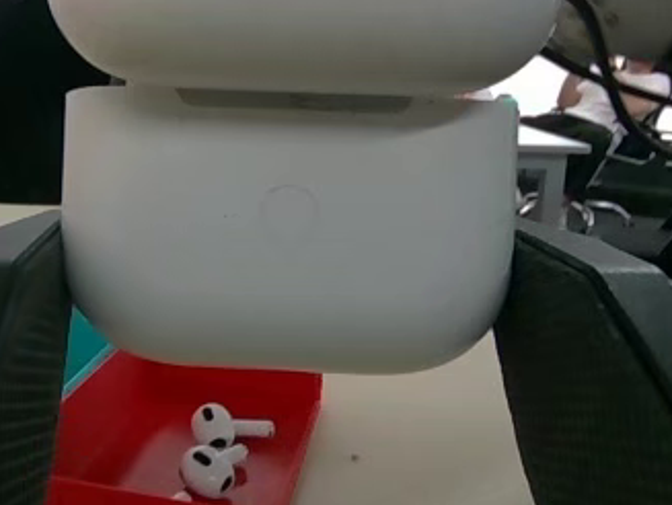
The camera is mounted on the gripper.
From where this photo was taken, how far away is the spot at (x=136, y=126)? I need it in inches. 3.4
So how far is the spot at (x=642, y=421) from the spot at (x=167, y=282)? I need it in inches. 1.8
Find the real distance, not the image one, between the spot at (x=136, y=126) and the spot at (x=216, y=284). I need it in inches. 0.8
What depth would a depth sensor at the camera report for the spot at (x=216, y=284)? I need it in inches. 3.4
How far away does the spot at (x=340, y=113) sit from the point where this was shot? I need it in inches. 3.4
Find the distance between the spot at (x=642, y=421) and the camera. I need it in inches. 2.7
